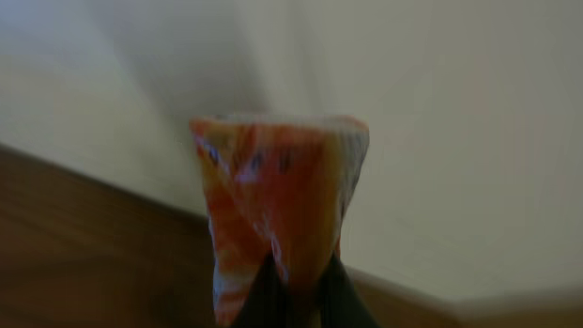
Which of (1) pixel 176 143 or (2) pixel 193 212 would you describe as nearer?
(1) pixel 176 143

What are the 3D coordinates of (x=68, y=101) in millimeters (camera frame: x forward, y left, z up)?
(214, 159, 45)

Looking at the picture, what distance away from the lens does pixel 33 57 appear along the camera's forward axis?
7.39 inches

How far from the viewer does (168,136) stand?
0.239 meters

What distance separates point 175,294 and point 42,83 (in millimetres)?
212

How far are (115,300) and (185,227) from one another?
3.62 inches

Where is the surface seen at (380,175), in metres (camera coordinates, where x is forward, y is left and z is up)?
(0.289, -0.085, -0.011)

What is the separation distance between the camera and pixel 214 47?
188mm

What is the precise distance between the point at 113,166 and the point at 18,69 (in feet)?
0.346

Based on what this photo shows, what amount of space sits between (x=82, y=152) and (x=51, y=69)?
0.091 meters

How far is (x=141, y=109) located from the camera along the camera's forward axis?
217 millimetres

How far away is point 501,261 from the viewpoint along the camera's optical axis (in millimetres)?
397

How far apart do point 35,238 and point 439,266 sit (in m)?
0.457

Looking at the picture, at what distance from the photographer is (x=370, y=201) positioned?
31.6 cm

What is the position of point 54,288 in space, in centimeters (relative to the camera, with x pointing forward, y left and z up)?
(24.5, 19.2, -10.1)

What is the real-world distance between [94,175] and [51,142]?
0.049 meters

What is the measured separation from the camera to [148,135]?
0.782 ft

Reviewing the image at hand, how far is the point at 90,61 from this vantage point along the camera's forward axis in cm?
18.9

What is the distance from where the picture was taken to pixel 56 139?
0.823 ft

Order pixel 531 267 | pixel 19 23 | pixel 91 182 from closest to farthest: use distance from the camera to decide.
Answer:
pixel 19 23 → pixel 91 182 → pixel 531 267

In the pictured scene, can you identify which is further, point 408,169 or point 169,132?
point 408,169

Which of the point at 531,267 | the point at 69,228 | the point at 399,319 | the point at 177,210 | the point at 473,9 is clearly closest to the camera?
the point at 473,9

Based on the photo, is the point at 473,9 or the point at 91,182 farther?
the point at 91,182
